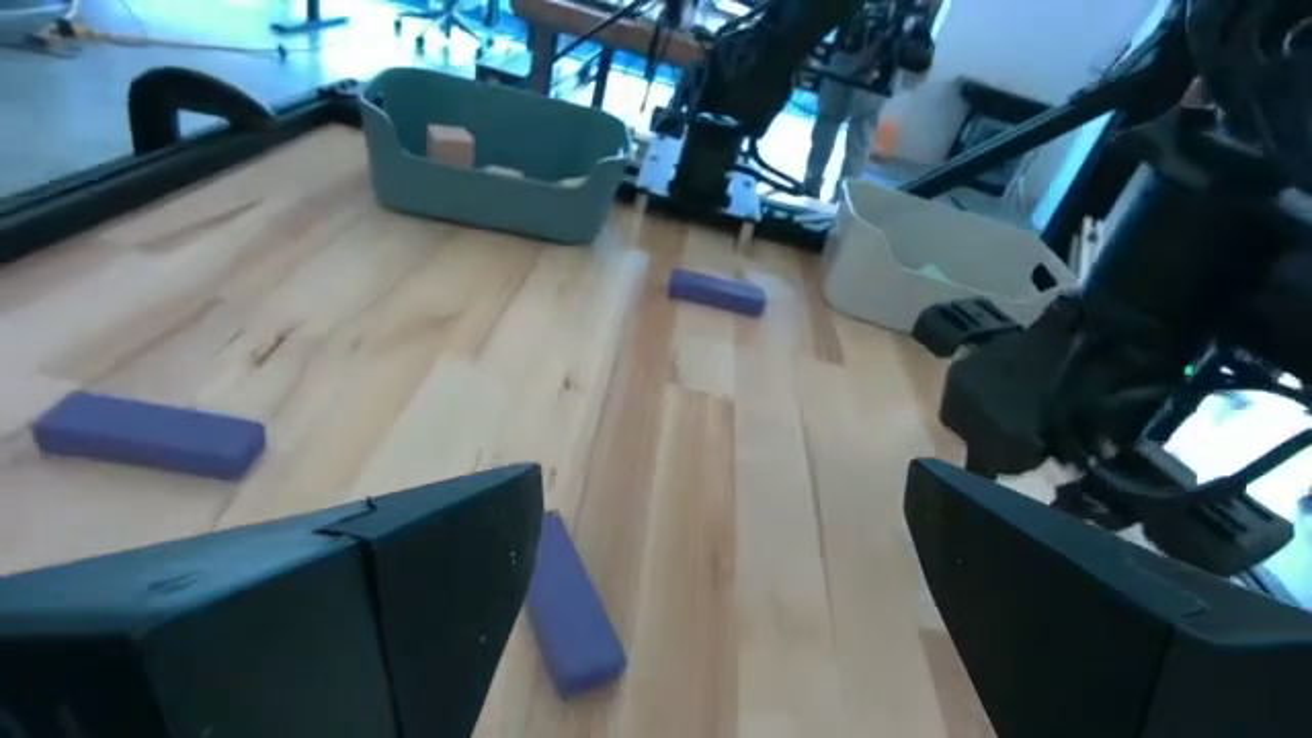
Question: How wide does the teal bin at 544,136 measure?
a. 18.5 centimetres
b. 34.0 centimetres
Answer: a. 18.5 centimetres

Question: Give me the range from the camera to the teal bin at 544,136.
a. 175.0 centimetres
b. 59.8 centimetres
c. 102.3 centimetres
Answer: b. 59.8 centimetres

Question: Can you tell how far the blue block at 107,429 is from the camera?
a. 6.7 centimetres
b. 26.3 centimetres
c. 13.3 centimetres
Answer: b. 26.3 centimetres

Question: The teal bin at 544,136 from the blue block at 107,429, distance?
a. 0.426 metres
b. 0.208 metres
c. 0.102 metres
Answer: a. 0.426 metres

